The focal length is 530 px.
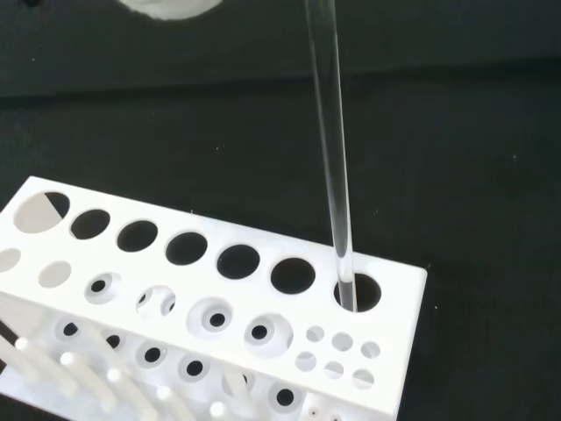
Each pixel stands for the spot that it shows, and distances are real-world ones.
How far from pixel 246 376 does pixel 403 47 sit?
334 mm

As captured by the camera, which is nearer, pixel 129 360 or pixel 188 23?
pixel 129 360

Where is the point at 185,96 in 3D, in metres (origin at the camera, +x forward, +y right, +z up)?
(0.479, -0.087, 0.102)

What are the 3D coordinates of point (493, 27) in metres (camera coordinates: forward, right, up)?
(0.502, 0.195, 0.171)

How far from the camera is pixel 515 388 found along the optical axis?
30.1 cm

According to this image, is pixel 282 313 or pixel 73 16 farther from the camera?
pixel 73 16

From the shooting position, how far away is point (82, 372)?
0.876 ft

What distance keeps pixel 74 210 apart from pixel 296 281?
14.4 cm

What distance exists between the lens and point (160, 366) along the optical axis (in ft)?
1.05

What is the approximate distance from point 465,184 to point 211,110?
0.720 ft

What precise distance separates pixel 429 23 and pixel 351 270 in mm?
361

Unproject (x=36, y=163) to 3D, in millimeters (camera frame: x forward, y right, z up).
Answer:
(442, -202, 39)

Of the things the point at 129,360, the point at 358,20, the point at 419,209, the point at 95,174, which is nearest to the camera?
the point at 129,360

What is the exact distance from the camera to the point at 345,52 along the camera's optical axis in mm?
499

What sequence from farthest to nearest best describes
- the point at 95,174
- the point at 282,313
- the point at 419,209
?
the point at 95,174 > the point at 419,209 > the point at 282,313

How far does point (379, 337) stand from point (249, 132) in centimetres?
25.3

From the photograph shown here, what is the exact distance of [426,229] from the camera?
1.217 ft

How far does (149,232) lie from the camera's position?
38.4 centimetres

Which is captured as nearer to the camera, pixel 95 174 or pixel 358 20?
pixel 95 174

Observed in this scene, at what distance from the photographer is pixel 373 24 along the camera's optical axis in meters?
0.52

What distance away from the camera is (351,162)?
0.41m

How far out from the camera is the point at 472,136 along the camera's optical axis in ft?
1.38

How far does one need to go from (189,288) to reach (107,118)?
26.6 centimetres
